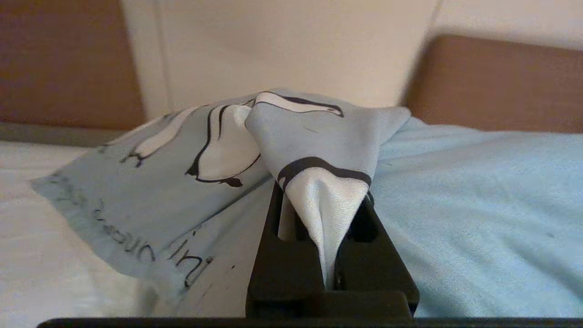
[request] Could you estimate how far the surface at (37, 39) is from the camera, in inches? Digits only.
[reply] 22.3
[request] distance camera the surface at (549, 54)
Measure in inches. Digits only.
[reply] 22.9
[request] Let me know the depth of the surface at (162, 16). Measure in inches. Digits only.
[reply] 22.1
